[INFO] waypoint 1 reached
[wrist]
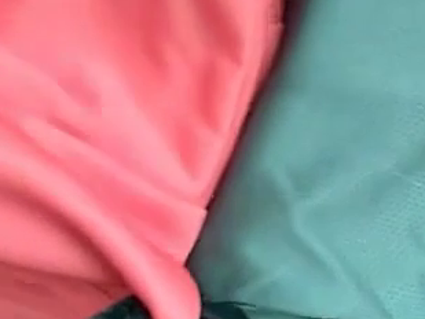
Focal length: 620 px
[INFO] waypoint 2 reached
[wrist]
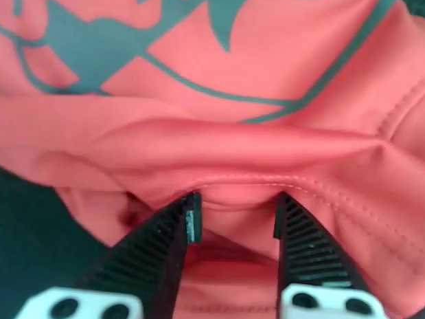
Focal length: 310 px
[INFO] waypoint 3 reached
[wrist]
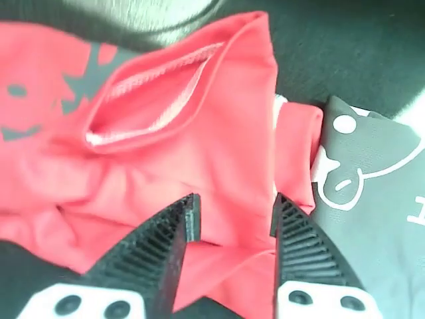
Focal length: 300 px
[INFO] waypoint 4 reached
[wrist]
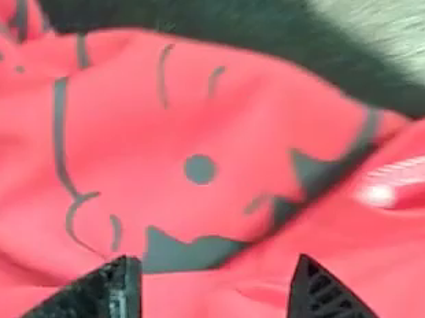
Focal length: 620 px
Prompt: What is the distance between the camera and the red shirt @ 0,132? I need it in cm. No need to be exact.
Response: 15 cm

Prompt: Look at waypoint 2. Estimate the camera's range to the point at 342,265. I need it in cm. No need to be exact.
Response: 9 cm

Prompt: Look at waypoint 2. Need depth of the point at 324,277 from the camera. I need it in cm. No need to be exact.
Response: 8 cm

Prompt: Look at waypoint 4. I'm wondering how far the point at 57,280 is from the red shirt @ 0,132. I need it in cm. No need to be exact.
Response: 4 cm

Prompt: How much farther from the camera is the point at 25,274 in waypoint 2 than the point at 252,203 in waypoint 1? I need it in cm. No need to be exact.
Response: 2 cm

